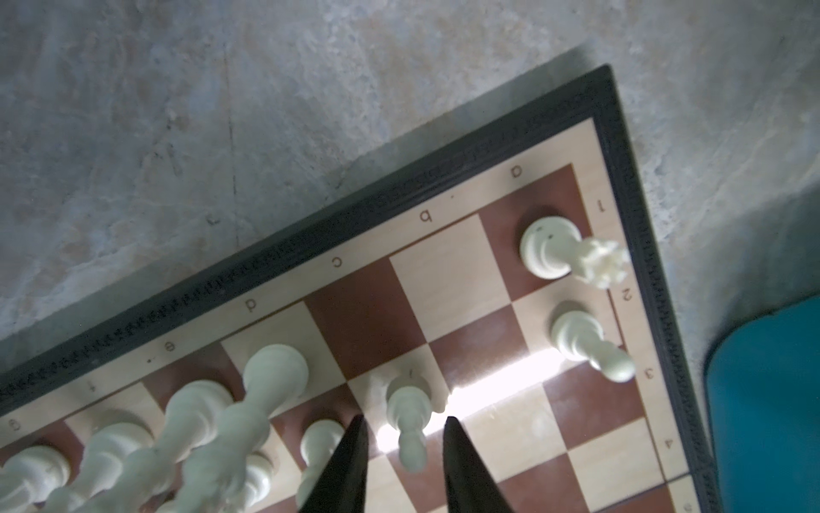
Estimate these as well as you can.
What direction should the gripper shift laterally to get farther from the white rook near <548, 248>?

left

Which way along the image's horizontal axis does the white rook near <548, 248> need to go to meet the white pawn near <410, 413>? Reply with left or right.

left

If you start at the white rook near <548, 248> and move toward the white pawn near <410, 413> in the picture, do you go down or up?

down

